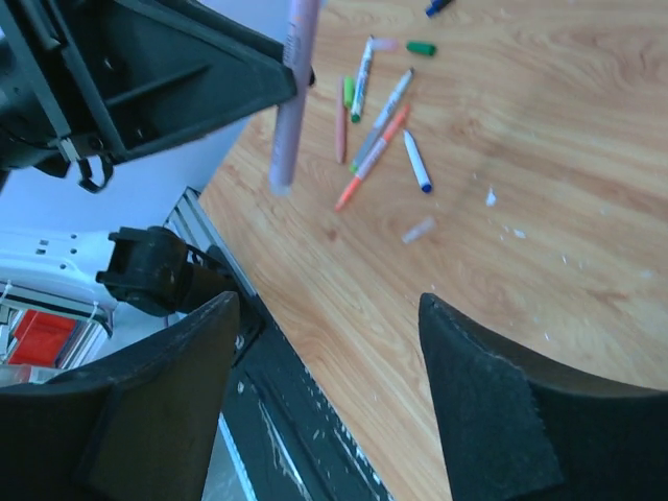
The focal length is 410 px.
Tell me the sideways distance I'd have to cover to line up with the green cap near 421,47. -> Roughly 105 millimeters right.
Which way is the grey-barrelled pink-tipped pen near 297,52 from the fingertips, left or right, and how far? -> 6 millimeters left to line up with the grey-barrelled pink-tipped pen near 297,52.
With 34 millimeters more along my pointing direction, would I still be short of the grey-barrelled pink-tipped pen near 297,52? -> yes
